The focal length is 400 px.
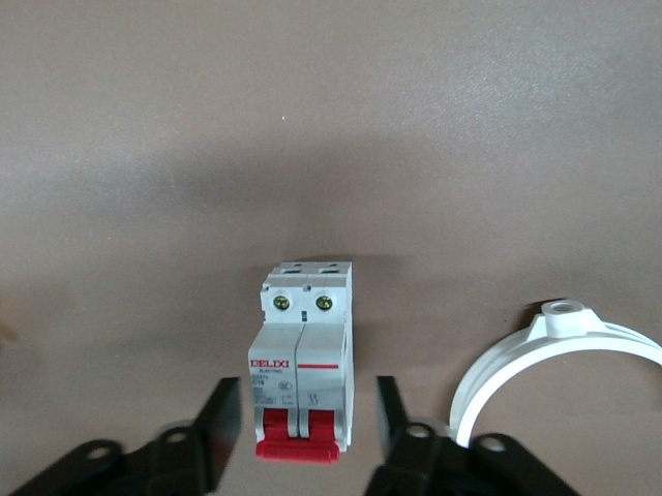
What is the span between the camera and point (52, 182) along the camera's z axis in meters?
0.205

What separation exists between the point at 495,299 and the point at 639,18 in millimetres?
131

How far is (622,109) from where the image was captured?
0.170m

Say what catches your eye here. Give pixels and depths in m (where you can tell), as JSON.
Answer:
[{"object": "breaker", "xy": [301, 362], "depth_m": 0.147}, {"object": "white ring", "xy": [548, 352]}]

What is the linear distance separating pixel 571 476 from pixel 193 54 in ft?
0.972

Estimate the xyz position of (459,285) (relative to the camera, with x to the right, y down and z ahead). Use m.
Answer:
(0.063, 0.018, 0.199)

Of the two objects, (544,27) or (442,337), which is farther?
(442,337)

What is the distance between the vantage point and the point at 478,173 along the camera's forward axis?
0.183 m

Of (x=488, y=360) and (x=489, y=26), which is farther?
(x=488, y=360)

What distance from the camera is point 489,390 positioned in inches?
7.44

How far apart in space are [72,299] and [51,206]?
0.173ft

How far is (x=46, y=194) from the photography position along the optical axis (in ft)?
0.679

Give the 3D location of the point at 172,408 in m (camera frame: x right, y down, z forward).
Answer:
(-0.096, 0.095, 0.237)

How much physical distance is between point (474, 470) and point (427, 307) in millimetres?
105

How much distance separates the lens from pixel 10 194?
0.685 feet

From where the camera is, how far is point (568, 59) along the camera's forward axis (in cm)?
16.7

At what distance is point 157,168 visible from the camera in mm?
197
